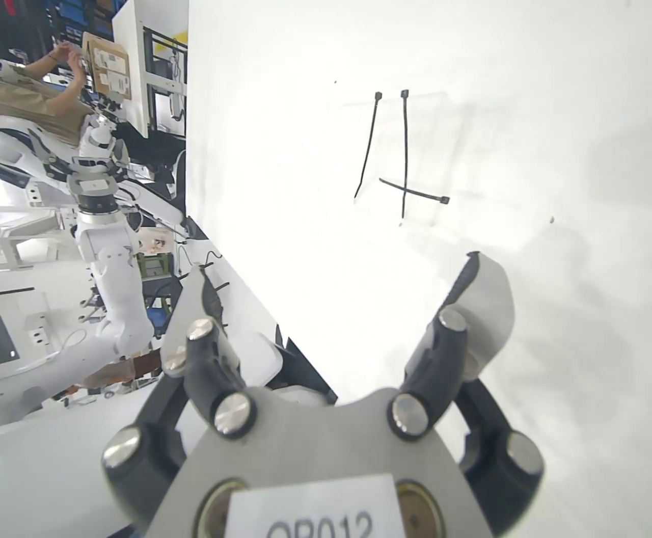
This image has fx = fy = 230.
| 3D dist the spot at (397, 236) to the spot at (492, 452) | 17 cm |
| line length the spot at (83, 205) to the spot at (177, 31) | 261 cm |
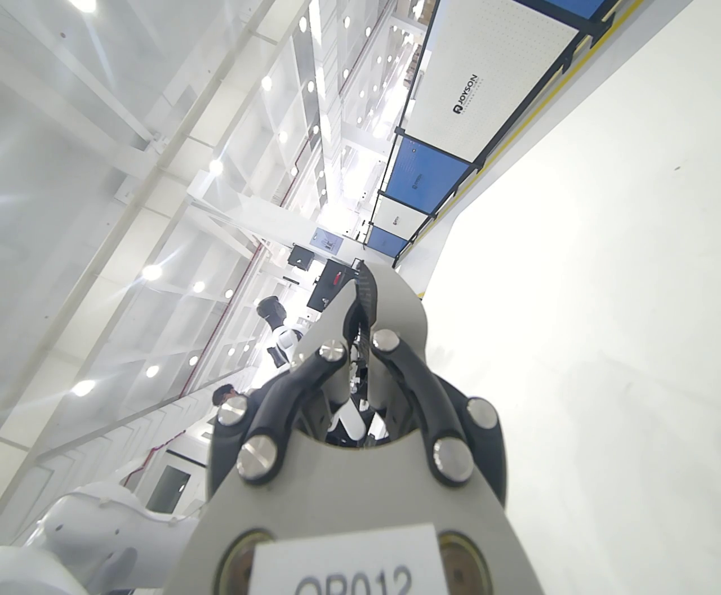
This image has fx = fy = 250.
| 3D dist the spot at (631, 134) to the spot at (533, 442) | 32 cm |
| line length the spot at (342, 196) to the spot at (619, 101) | 605 cm |
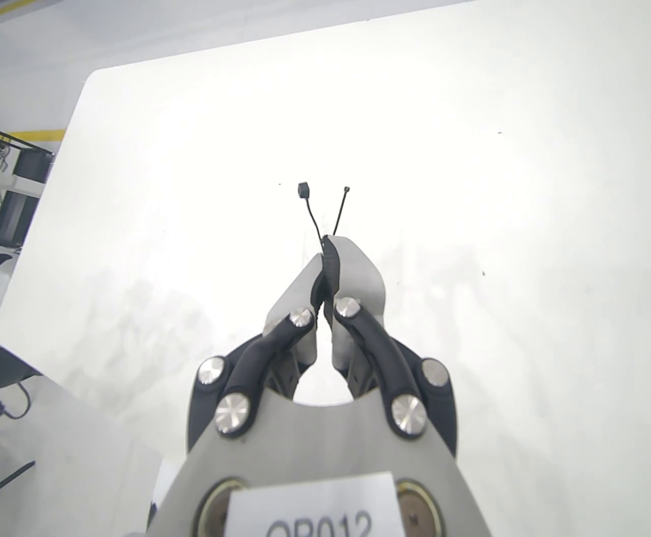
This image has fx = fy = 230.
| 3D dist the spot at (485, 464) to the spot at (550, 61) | 36 cm |
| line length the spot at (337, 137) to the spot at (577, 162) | 23 cm |
